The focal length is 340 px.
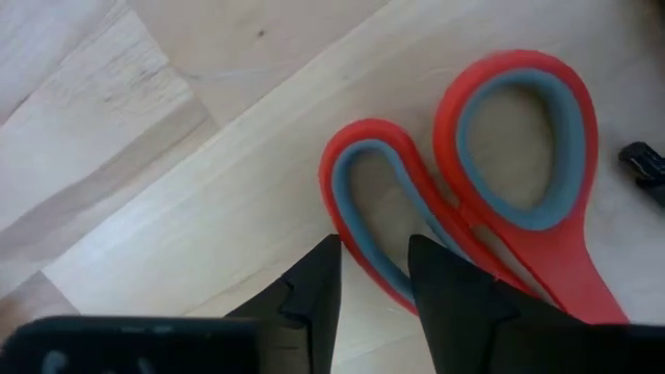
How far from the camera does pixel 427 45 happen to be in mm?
87

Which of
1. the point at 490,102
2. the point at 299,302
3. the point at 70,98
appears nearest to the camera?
the point at 299,302

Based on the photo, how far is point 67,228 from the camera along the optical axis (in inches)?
4.90

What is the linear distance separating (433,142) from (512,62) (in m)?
0.027

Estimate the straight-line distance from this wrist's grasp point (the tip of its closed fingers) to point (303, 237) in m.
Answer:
0.021

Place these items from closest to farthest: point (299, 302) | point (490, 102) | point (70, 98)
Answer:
point (299, 302), point (490, 102), point (70, 98)

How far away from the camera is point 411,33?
86mm

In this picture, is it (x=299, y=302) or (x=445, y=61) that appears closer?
(x=299, y=302)

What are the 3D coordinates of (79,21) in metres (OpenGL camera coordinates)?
(-0.076, 0.050, -0.098)

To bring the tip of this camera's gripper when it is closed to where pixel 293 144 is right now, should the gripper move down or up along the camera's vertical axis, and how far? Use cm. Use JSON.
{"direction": "up", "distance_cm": 3.3}

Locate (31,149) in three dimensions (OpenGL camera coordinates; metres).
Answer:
(-0.105, 0.014, -0.115)

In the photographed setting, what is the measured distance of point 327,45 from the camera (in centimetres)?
9.0

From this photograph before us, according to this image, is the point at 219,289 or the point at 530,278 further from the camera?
the point at 219,289

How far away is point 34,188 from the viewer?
4.74 inches

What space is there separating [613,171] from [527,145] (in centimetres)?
2.5

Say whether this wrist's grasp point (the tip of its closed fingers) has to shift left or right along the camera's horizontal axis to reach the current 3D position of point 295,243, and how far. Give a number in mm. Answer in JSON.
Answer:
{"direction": "left", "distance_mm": 23}

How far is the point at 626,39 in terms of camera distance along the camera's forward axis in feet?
0.260

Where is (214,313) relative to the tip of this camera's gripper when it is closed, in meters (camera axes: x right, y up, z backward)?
(-0.055, -0.027, -0.016)

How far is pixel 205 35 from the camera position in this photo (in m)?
0.094

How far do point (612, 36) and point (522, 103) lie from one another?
0.024m

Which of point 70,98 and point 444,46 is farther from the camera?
point 70,98

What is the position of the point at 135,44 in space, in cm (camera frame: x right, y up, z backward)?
(-5.9, 4.3, -9.8)

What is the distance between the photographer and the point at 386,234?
10.3 cm

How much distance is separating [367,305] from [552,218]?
6.2 centimetres

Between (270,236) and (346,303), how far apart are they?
3.5cm

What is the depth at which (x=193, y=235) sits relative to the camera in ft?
0.382

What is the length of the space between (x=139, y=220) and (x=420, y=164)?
9.8 cm
